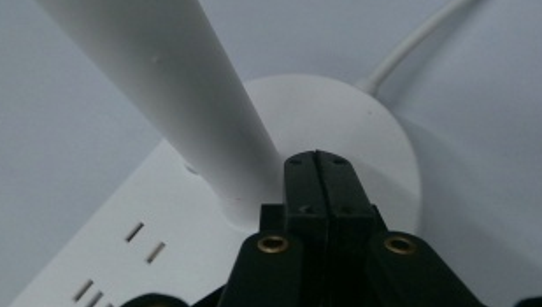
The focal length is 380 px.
Report the depth value at the point at column 444, row 107. Round it.
16 cm
Quick one: the point at column 274, row 149 or the point at column 185, row 239, which is farther out from the camera?
The point at column 185, row 239
Estimate the distance from the camera to the point at column 214, row 76. Round it.
8 cm
Distance between the point at column 444, row 107 and the point at column 53, row 148 please
Round it.
20 cm
What distance separates the point at column 53, row 148 from the camera? Round it.
22 cm
Between the point at column 185, row 239 and the point at column 134, row 188, how far is it? Round it.
3 cm
Can you tell how far the point at column 134, row 188 is from the camera? Round it.
14 cm
What's the distance from my viewpoint to the point at column 472, row 220? Round it.
13 cm
